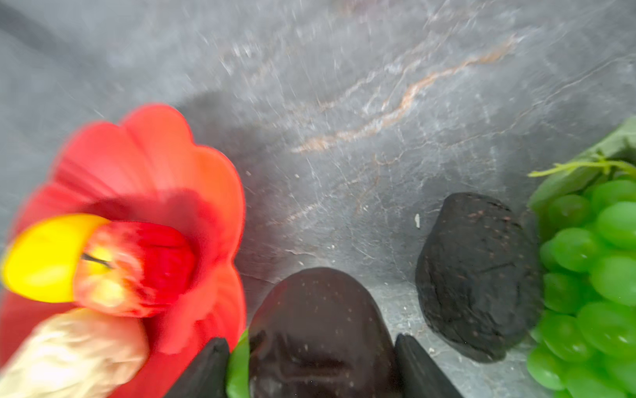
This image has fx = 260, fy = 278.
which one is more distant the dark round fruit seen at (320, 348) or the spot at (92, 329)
the spot at (92, 329)
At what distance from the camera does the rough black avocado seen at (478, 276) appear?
12.1 centimetres
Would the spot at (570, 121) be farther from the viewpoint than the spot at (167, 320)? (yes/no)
no
